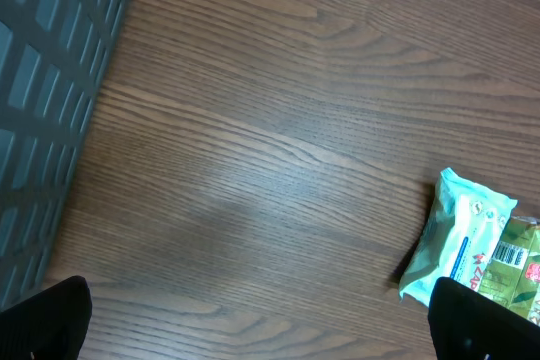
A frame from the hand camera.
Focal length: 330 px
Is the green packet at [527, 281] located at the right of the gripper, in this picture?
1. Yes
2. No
1.
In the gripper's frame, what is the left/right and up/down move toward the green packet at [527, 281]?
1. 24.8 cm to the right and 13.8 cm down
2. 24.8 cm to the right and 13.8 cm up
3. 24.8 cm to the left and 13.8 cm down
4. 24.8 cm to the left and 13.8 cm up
1.
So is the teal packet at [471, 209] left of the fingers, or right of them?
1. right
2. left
1.
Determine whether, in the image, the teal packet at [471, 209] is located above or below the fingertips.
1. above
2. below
1.
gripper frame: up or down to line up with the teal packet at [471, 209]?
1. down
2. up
1.
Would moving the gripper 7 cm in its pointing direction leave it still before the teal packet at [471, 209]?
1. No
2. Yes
2.
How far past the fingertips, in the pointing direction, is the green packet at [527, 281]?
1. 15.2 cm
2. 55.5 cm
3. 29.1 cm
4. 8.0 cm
1.
